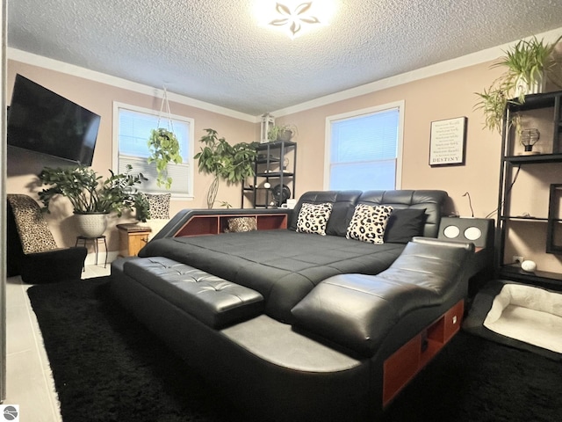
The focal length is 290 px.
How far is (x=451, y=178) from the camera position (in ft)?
10.2

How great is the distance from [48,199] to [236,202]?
8.84 ft

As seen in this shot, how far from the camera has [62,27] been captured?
103 inches

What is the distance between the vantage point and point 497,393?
1.32 m

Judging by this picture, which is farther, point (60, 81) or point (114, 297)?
point (60, 81)

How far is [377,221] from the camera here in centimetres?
280

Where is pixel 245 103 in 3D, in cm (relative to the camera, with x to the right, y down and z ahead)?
(-57, -174, 462)

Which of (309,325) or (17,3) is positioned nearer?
(309,325)

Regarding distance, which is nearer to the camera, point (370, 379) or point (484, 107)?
point (370, 379)

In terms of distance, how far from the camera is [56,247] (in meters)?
3.00

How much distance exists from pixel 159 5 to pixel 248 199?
3.36 meters

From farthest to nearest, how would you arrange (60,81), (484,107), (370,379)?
(60,81) → (484,107) → (370,379)

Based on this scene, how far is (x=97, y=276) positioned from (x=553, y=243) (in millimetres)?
4416

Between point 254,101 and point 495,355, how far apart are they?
166 inches

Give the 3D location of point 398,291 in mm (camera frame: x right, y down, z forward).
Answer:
(502, 344, 1227)

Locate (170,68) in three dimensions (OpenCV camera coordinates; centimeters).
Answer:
(-131, -169, 340)

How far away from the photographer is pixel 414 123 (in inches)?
133

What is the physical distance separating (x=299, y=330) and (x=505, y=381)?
109 centimetres

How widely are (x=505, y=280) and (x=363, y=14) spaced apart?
252 cm

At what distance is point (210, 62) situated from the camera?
10.6 feet

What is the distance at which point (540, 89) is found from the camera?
92.4 inches

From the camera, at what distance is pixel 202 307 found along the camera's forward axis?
1305 mm

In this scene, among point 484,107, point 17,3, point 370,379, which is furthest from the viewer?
point 484,107
